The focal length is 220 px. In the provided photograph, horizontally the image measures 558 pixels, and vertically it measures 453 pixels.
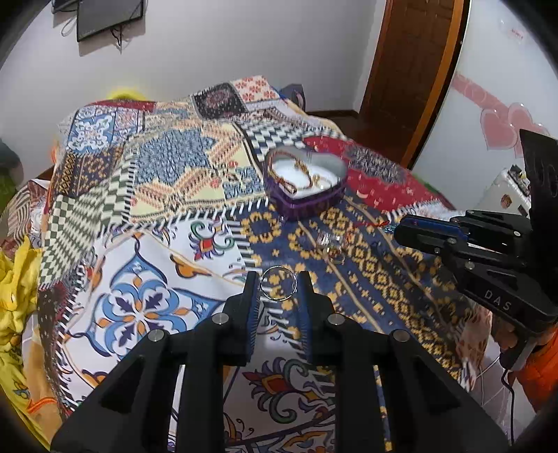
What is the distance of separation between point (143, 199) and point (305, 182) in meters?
0.192

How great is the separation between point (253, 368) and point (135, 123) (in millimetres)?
558

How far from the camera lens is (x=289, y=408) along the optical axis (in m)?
0.091

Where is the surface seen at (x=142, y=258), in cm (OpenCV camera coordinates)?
(-11.5, 2.8, 15.2)

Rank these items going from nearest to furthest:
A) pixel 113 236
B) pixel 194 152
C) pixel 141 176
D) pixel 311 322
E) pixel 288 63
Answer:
pixel 311 322 → pixel 113 236 → pixel 141 176 → pixel 194 152 → pixel 288 63

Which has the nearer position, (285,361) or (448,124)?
(285,361)

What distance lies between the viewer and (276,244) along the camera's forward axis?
202mm

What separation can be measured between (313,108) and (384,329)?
195.3 cm

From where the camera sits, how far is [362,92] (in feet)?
5.725

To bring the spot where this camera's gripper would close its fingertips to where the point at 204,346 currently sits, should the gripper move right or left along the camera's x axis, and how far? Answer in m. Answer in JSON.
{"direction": "left", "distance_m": 0.026}

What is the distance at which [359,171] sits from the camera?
288 millimetres

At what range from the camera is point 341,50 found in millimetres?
1320

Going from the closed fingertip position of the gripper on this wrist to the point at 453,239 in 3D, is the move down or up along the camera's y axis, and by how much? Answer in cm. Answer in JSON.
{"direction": "up", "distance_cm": 2.4}

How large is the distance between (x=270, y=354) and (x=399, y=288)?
0.133 meters

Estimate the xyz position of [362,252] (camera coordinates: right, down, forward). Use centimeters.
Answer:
(8.1, 2.7, 19.8)

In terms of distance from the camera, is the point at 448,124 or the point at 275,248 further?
the point at 448,124

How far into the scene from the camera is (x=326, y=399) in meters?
0.097

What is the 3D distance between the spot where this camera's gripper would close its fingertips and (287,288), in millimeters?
46

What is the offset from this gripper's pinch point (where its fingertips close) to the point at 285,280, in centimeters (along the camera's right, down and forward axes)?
(0.5, 1.2, 4.6)

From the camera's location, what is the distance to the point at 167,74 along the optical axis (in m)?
0.909

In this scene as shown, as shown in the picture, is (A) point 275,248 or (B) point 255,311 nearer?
(B) point 255,311

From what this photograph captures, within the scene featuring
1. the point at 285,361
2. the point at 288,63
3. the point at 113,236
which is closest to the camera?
the point at 285,361

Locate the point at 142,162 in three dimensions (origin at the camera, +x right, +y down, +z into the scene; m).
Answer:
(-0.193, -0.087, 0.249)

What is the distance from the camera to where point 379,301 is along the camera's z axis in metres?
0.161

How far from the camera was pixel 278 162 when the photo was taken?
0.250 meters

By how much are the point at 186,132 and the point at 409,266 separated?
35.3cm

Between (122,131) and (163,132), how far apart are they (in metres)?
0.222
